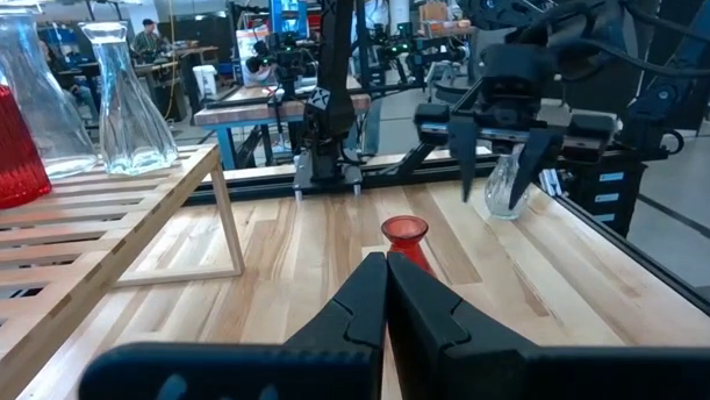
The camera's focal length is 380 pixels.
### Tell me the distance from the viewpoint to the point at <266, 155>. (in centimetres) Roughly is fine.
284 cm

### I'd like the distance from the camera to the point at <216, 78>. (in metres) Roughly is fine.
4.80 m

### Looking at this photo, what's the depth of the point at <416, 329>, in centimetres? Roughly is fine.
7 cm

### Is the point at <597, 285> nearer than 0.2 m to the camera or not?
No

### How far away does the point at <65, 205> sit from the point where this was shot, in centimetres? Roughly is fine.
29 cm

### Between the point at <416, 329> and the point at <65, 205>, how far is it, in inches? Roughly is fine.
13 in

